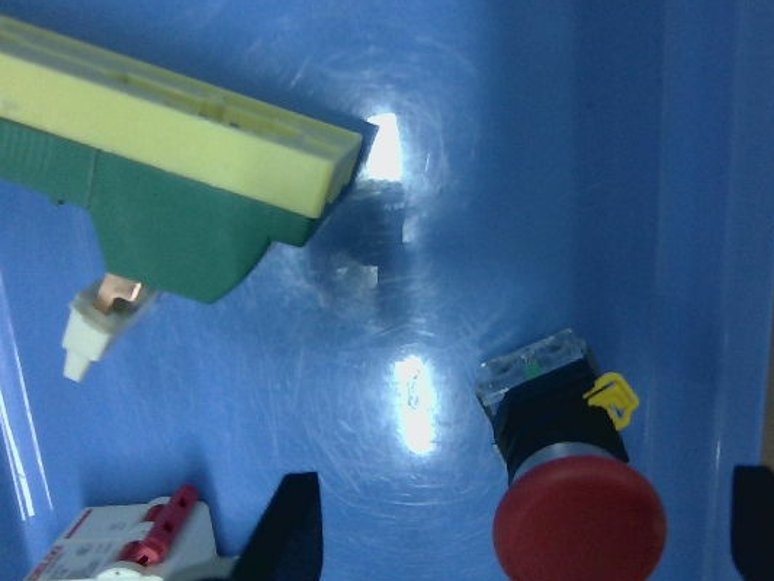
[request] Quick one: fingertip distance to the yellow-green flat block at pixel <174, 153>? Use a full sentence.
[reply] The gap between the jaw tips and the yellow-green flat block at pixel <174, 153> is about 10.8 centimeters.
[request] how much do i slide the jaws over and up or down so they're lined up on the tray at pixel <581, 66>
Use a full sentence.
[reply] Pointing the fingers straight at the tray at pixel <581, 66> calls for a shift of 1.8 centimeters to the right and 10.2 centimeters up.
[request] How far is the tray at pixel <581, 66> beyond where the jaws currently end, along the gripper axis? Use a full sentence.
[reply] To be level with the tray at pixel <581, 66>, the gripper must still advance 2.8 centimeters.
